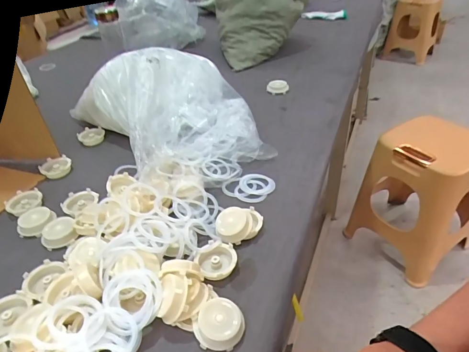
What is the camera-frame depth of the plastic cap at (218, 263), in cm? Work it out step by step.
Edge pixels: (201, 271), (234, 249)
Real span parallel to the image plane ≈ 5.4 cm
Span in pixels = √((234 - 201)² + (271 - 249)²) = 40 px
Focal length ≈ 350 px
Distance from the camera = focal length · real span / span in pixels = 350 · 5.4 / 40 = 47.3 cm
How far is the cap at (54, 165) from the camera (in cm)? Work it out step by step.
Edge pixels: (38, 170), (71, 162)
Real span parallel to the image plane ≈ 6.8 cm
Span in pixels = √((71 - 38)² + (170 - 162)²) = 34 px
Distance from the camera = focal length · real span / span in pixels = 350 · 6.8 / 34 = 70.0 cm
